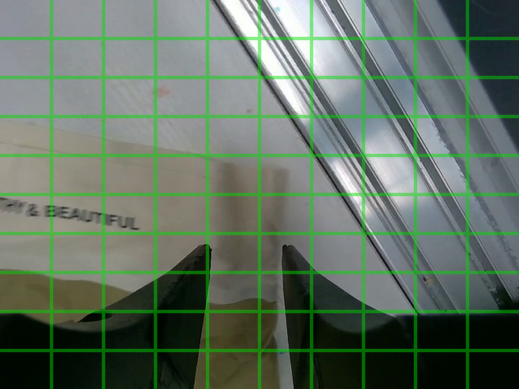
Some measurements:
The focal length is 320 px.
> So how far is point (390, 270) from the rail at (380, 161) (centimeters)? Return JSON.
{"value_cm": 6.3}
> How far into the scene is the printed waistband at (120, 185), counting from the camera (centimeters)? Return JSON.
{"value_cm": 17.1}
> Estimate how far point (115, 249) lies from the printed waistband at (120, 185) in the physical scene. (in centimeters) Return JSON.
{"value_cm": 3.7}
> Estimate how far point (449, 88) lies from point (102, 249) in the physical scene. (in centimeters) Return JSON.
{"value_cm": 20.5}
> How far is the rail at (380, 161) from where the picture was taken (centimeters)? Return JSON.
{"value_cm": 16.7}
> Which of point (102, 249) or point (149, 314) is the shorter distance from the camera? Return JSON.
{"value": "point (149, 314)"}
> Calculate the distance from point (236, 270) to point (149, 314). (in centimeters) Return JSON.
{"value_cm": 11.1}
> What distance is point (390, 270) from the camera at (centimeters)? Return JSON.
{"value_cm": 18.1}
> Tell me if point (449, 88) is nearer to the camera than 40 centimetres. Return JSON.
{"value": true}
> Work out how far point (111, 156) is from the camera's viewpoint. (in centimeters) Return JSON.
{"value_cm": 16.8}
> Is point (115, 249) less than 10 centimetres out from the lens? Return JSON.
{"value": false}
